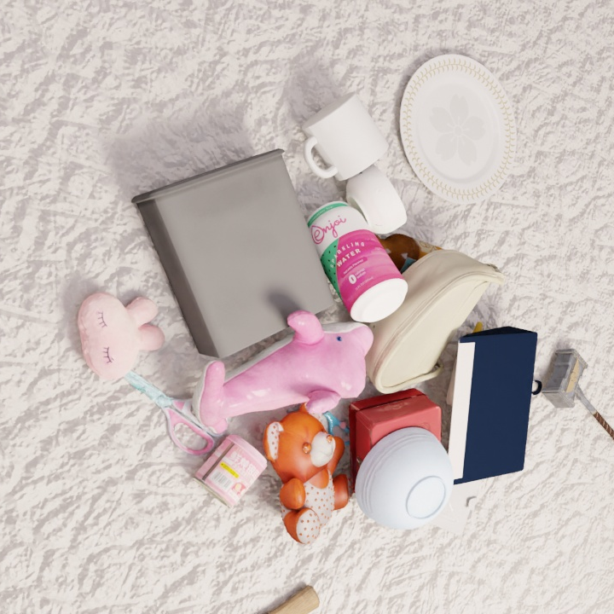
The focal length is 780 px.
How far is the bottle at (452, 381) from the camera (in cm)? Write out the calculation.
Edge pixels: (480, 321), (447, 403)
Actual size ≈ 14.7 cm
Apparent size = √((480 - 447)² + (403 - 321)²) = 88 px
Depth = focal length · actual size / apparent size = 780 · 14.7 / 88 = 130.3 cm
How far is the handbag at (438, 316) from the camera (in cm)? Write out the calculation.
Edge pixels: (467, 255), (374, 388)
Actual size ≈ 24.4 cm
Apparent size = √((467 - 374)² + (388 - 255)²) = 162 px
Depth = focal length · actual size / apparent size = 780 · 24.4 / 162 = 117.5 cm
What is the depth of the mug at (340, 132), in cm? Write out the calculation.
Edge pixels: (307, 163), (374, 121)
Actual size ≈ 11.3 cm
Apparent size = √((374 - 307)² + (163 - 121)²) = 79 px
Depth = focal length · actual size / apparent size = 780 · 11.3 / 79 = 111.6 cm
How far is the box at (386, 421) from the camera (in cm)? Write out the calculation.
Edge pixels: (350, 461), (440, 408)
Actual size ≈ 15.8 cm
Apparent size = √((440 - 350)² + (461 - 408)²) = 104 px
Depth = focal length · actual size / apparent size = 780 · 15.8 / 104 = 118.5 cm
